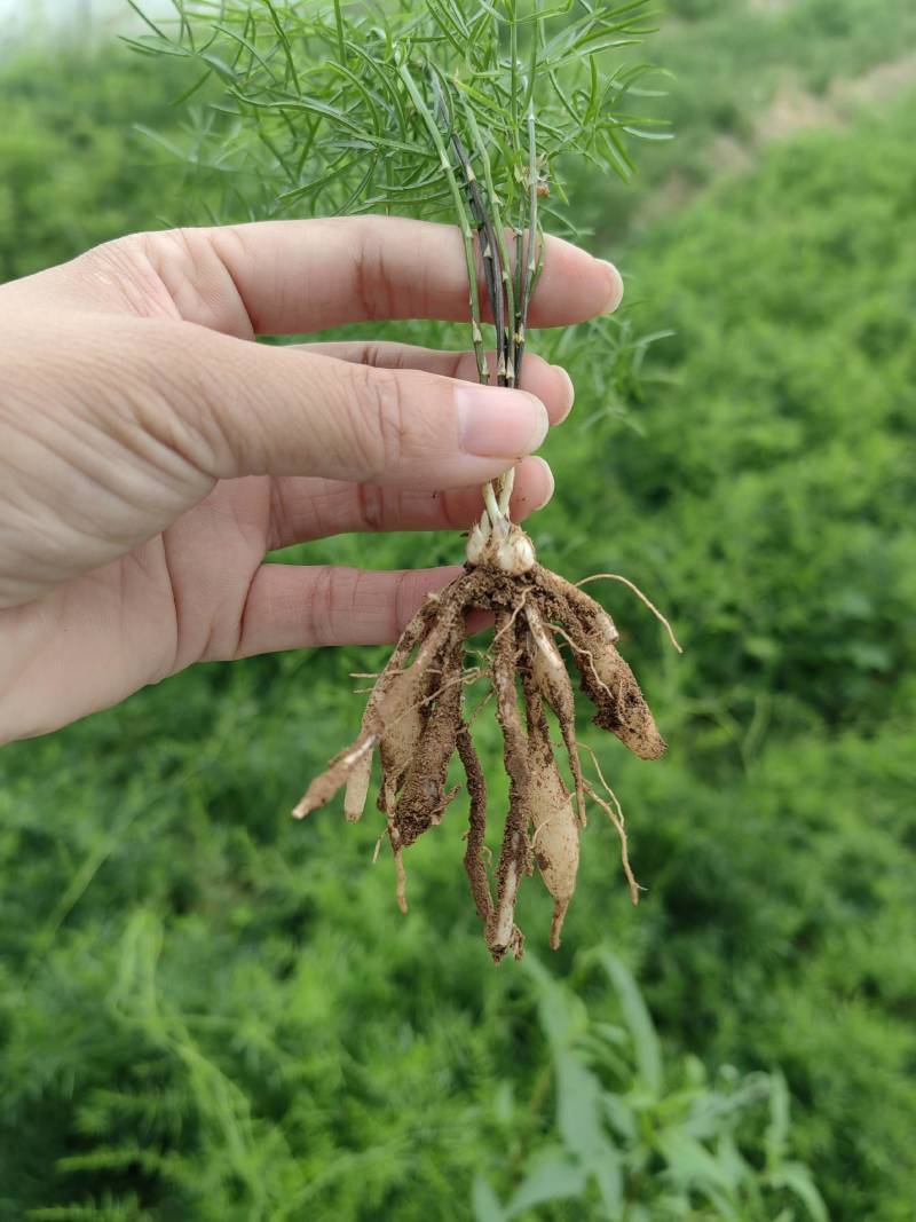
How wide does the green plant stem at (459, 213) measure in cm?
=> approximately 0.2 centimetres
